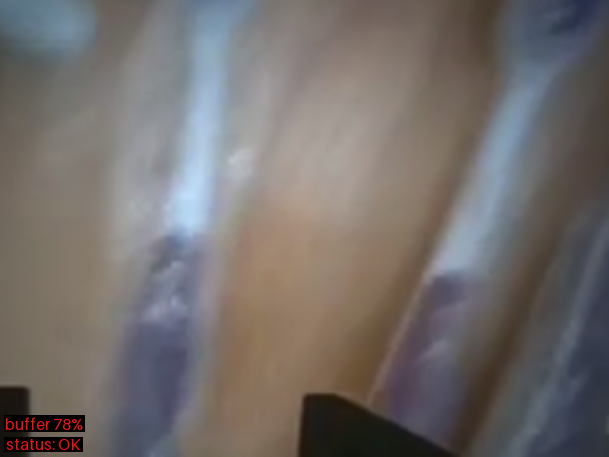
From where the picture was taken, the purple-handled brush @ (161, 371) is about 0.143 metres away.
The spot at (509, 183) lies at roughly 0.150 metres from the camera.
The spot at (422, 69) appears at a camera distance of 0.147 metres.
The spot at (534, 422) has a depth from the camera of 0.149 metres.
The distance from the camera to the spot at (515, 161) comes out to 0.150 metres.
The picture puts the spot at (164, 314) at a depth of 0.142 metres.
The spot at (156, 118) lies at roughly 0.138 metres from the camera.
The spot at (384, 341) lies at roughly 0.150 metres from the camera.
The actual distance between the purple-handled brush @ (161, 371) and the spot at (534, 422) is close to 0.059 metres.
